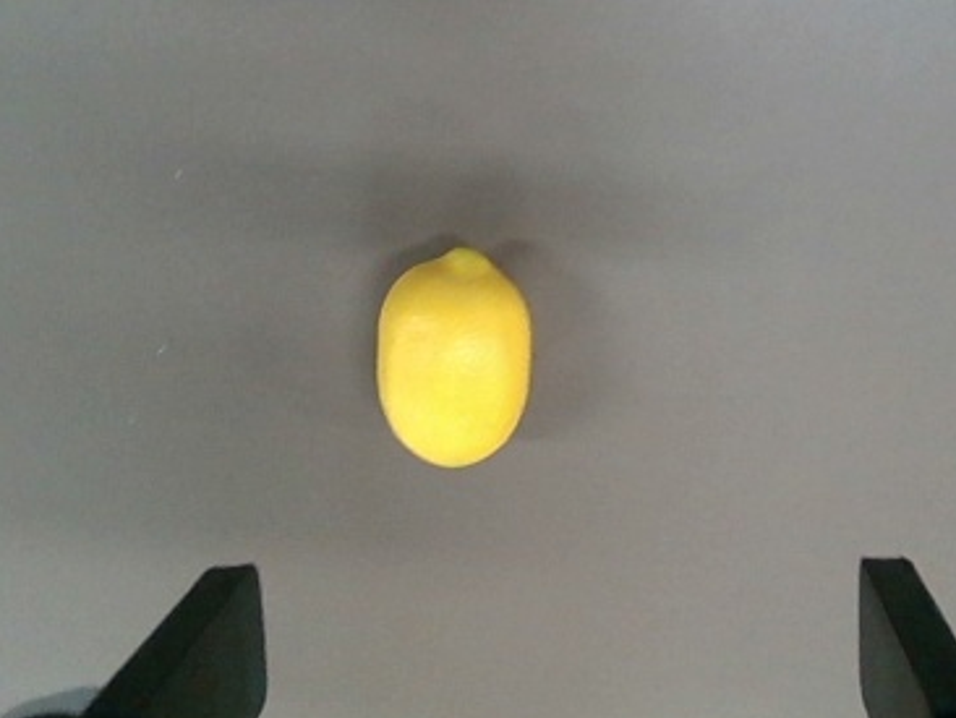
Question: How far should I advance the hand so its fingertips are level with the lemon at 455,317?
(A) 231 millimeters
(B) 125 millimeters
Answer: A

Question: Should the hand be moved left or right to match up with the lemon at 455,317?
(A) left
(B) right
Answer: A

